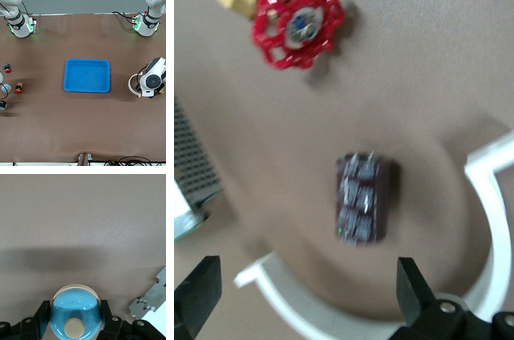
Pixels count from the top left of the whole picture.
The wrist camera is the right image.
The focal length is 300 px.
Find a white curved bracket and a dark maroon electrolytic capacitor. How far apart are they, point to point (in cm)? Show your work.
White curved bracket: pixel (500, 238), depth: about 13.5 cm
Dark maroon electrolytic capacitor: pixel (359, 197), depth: about 15.9 cm
Difference in the image plane: about 6.4 cm
Depth difference = 15.9 - 13.5 = 2.4 cm
Distance = sqrt(difference in the image plane^2 + depth difference^2) = sqrt(6.4^2 + 2.4^2) = 6.8 cm
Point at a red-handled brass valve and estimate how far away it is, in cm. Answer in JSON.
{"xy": [298, 18], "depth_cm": 14.1}
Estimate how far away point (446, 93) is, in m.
0.154
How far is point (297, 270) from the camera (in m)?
0.223
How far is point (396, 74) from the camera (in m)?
0.163
